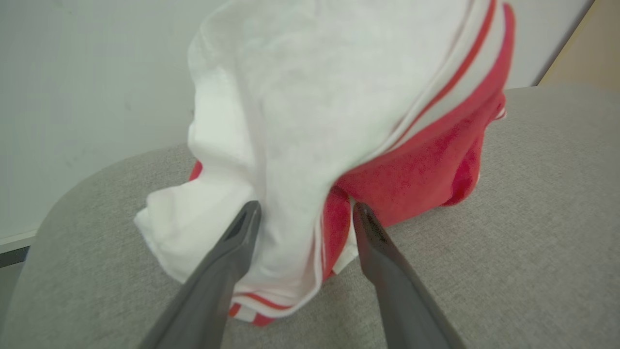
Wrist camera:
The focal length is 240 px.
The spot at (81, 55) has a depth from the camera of 0.296 m.
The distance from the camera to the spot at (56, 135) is 0.342 m.
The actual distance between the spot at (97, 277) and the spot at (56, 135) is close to 0.376 m.
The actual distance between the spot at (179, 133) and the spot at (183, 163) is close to 0.290 m.
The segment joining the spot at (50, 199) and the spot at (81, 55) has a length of 0.270 m.
